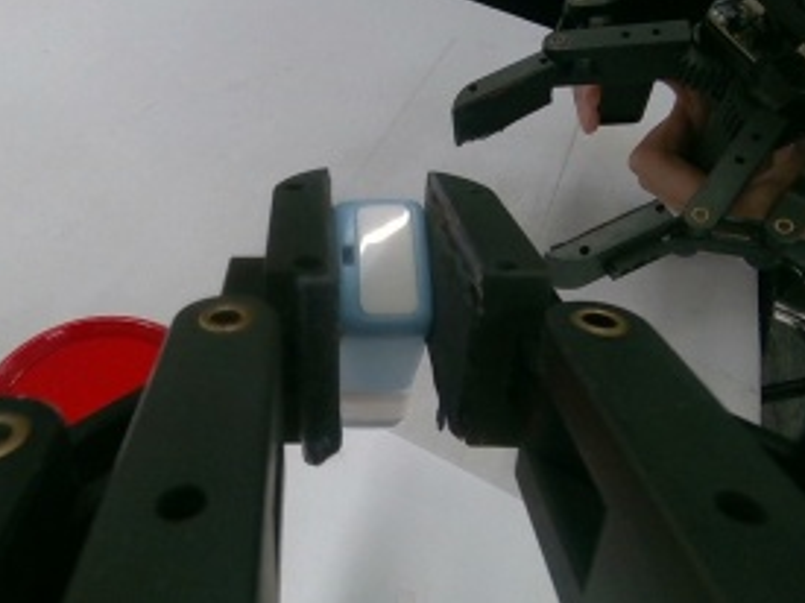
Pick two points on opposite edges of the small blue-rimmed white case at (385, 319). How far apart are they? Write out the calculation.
Actual size ≈ 3.6 cm
Opposite edges: (383, 200), (387, 393)
Size in pixels = √((387 - 383)² + (393 - 200)²) = 193 px
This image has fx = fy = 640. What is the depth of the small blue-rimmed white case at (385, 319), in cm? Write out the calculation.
Depth = focal length × actual size / size in pixels = 640 × 3.6 / 193 = 11.9 cm
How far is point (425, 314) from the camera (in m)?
0.105
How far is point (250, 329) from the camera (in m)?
0.078
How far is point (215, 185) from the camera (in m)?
0.294
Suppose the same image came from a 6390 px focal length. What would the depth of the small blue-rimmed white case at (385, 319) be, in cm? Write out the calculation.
Depth = focal length × actual size / size in pixels = 6390 × 3.6 / 193 = 119.2 cm
